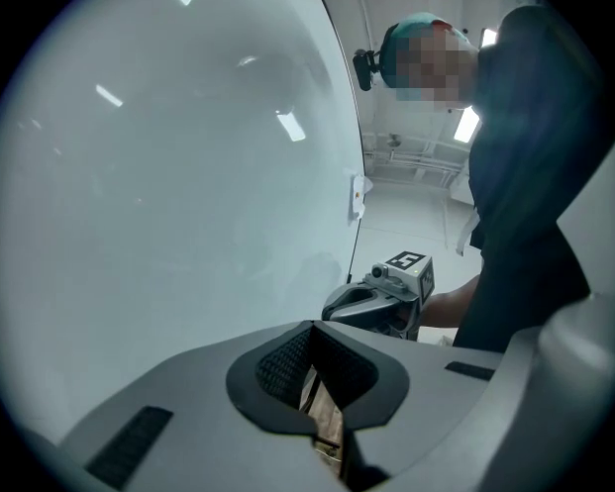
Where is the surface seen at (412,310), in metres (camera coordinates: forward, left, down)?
(0.168, -0.142, 0.088)

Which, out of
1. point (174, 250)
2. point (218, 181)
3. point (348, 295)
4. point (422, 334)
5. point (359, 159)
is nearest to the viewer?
point (174, 250)

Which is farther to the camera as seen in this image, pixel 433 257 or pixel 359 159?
pixel 433 257

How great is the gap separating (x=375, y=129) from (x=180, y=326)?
2.359 m

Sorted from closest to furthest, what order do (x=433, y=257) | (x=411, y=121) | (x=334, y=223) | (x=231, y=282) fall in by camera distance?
(x=231, y=282) < (x=334, y=223) < (x=411, y=121) < (x=433, y=257)

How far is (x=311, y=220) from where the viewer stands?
0.886ft

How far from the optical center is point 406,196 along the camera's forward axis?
2195 millimetres

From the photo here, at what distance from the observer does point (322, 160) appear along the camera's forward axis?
0.268 metres

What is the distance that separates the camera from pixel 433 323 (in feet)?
0.699

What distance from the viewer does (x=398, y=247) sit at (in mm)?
2004

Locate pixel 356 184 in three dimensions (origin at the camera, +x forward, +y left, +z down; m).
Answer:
(0.534, -0.185, -0.237)

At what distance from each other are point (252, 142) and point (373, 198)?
2668 millimetres

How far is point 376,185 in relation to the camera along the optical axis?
2448 millimetres

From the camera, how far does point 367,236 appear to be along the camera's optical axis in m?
2.232

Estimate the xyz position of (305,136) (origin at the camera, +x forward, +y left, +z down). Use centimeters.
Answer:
(20.2, 0.4, -17.1)

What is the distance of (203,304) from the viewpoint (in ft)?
0.353

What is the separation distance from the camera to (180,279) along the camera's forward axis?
0.089 meters

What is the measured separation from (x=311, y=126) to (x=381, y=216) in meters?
2.381

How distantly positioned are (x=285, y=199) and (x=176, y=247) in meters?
0.138

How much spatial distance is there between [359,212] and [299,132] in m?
0.545

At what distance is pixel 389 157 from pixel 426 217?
1.095 meters

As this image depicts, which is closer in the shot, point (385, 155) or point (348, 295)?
point (348, 295)
